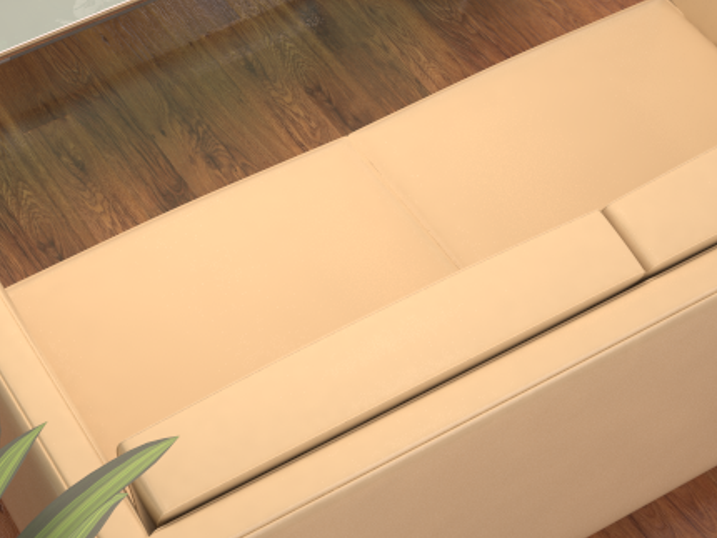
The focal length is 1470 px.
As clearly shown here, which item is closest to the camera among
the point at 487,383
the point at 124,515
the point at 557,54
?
the point at 124,515

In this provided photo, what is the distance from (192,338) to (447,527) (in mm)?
596

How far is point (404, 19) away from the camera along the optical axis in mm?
3691

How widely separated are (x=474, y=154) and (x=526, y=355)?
83cm

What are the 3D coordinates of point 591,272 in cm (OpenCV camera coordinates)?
(33, 1, 215)

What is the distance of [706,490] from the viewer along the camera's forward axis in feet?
9.47

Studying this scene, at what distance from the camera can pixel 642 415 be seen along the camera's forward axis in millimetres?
2325

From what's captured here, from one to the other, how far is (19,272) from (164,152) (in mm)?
462

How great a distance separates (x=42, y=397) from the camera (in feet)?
6.57

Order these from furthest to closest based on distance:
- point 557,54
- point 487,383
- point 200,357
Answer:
point 557,54 > point 200,357 > point 487,383

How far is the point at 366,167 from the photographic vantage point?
283 centimetres

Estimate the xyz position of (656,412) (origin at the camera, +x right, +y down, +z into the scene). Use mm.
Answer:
(463, 226, 2346)

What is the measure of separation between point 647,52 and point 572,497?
3.35 feet

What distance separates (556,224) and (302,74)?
1.03 meters

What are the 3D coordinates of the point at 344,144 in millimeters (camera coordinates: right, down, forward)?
(-29, -237, 2865)

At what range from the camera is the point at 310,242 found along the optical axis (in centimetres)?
268

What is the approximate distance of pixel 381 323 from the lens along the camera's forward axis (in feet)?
6.76

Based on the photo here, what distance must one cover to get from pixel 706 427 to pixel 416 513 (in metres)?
0.65

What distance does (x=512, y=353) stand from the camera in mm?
2084

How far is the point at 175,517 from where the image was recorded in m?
1.92

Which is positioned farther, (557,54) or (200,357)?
(557,54)

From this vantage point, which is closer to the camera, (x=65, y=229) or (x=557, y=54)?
(x=557, y=54)

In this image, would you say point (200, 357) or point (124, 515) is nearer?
point (124, 515)
